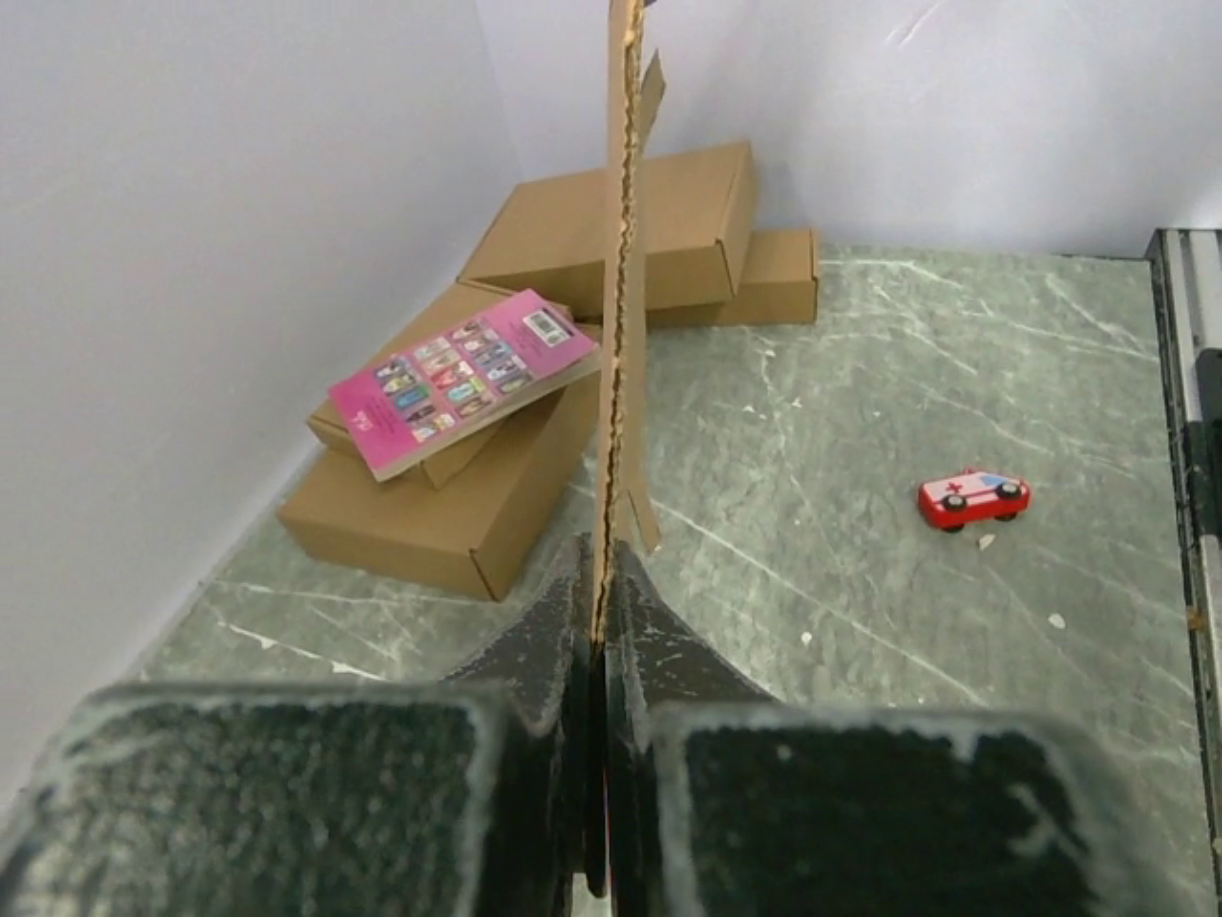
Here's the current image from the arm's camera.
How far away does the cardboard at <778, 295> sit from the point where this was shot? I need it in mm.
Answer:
approx. 707 mm
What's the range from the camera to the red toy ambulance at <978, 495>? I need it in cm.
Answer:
approx. 53.4 cm
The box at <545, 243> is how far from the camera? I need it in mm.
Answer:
approx. 711 mm
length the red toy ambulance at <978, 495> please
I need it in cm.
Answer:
approx. 7.4 cm
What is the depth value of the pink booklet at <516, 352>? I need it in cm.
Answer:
approx. 60.9 cm
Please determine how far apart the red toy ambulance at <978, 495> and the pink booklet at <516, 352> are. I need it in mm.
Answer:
approx. 366 mm
